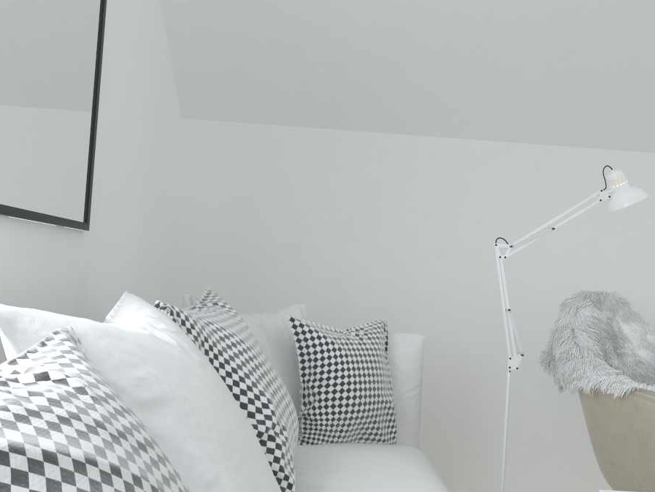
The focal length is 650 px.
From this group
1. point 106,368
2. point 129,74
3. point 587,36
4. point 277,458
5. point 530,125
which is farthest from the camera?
point 530,125

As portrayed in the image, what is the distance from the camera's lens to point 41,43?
1.43 m

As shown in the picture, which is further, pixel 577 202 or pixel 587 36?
pixel 577 202

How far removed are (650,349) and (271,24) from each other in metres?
1.90

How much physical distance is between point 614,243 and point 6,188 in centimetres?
260

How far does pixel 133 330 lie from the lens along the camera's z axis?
1036 millimetres

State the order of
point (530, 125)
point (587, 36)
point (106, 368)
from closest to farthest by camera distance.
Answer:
point (106, 368)
point (587, 36)
point (530, 125)

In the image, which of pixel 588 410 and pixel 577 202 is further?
pixel 577 202

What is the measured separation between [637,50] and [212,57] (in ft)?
5.55

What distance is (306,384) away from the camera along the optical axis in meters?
1.96

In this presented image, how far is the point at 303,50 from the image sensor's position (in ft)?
8.58

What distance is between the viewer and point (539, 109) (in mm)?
2824

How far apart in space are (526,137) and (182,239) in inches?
64.5

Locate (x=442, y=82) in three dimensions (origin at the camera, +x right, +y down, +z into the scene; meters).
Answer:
(0.48, -0.69, 2.72)

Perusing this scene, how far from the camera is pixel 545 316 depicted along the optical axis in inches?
117

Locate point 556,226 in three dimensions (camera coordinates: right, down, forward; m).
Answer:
(0.76, -0.06, 2.15)

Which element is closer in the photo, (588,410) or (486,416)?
(588,410)

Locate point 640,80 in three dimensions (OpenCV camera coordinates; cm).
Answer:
(129, -68, 267)

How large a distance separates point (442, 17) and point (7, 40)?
5.44ft

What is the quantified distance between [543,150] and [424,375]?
3.85 feet

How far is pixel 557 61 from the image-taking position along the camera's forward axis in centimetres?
261

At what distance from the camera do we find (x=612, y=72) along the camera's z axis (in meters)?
2.64

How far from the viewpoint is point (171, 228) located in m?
2.91
